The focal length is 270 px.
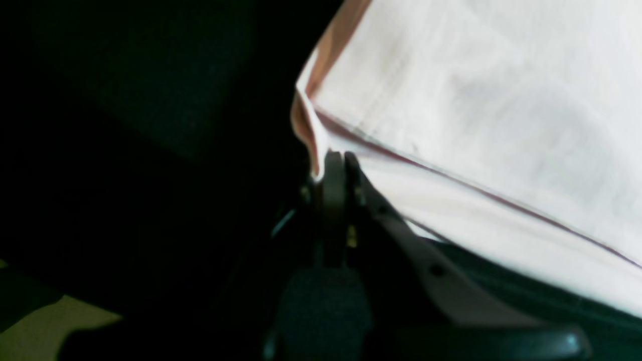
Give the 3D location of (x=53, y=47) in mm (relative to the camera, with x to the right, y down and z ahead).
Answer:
(-115, -58, 113)

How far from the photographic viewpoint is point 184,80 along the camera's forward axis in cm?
11.5

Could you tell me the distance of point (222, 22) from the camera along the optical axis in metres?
0.113

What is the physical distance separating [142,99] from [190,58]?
2.7 cm

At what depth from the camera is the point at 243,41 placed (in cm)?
11.4

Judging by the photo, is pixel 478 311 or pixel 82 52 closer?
pixel 478 311

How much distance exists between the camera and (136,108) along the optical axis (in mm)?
115

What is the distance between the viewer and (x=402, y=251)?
6.9cm

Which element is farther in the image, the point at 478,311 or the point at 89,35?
the point at 89,35

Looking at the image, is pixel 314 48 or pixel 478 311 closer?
pixel 478 311

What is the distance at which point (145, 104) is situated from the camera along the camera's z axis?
0.115 metres

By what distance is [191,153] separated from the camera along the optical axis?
11.7 cm

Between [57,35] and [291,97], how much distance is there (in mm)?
102

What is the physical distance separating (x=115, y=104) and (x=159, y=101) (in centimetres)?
1.9

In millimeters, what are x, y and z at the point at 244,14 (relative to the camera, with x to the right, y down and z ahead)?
(-34, -71, 113)

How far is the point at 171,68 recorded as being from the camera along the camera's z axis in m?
0.114

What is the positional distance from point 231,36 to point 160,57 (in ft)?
0.102

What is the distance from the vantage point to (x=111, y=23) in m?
0.113

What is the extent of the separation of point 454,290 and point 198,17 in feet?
0.444

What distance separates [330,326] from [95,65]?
0.505ft

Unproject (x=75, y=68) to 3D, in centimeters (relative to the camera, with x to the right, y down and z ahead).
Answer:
(-10.6, -4.9, 11.3)
